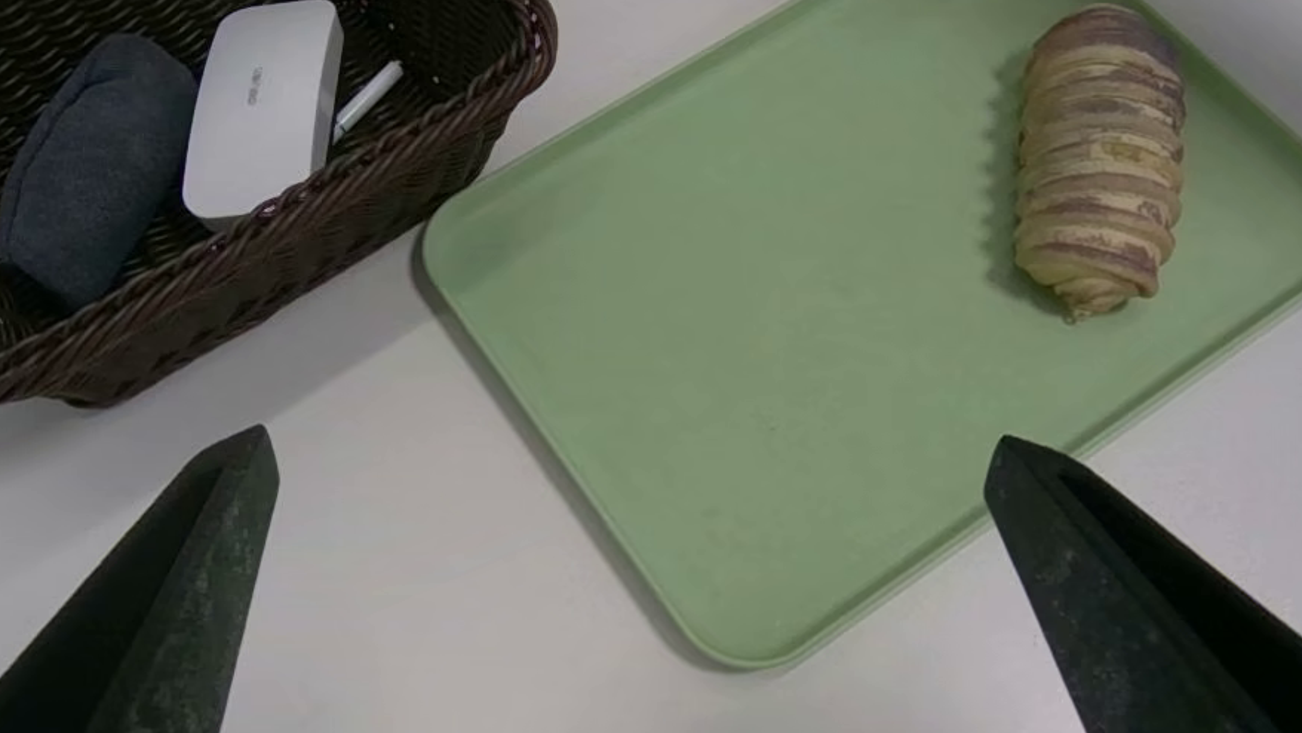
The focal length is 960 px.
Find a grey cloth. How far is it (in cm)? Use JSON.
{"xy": [107, 143], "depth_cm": 42.4}
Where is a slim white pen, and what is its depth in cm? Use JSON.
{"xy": [384, 79], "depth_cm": 47.5}
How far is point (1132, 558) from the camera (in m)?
0.099
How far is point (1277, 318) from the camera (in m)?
0.424
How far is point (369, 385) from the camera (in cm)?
44.9
